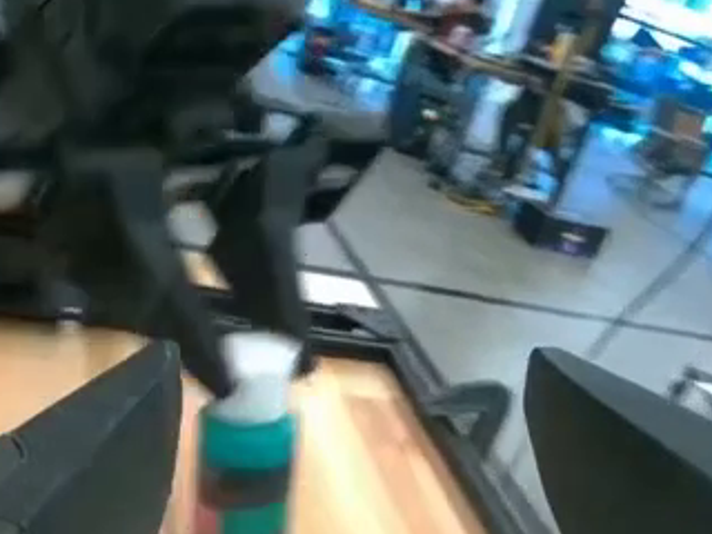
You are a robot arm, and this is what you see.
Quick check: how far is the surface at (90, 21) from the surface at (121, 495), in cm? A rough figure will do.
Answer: 21 centimetres
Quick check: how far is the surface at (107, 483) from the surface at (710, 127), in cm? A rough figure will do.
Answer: 583 centimetres
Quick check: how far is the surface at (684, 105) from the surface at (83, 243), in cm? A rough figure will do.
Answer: 569 centimetres
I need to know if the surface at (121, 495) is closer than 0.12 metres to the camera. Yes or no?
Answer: Yes
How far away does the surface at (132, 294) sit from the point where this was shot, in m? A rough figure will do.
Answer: 0.22 metres
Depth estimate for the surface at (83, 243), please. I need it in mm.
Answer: 228 millimetres
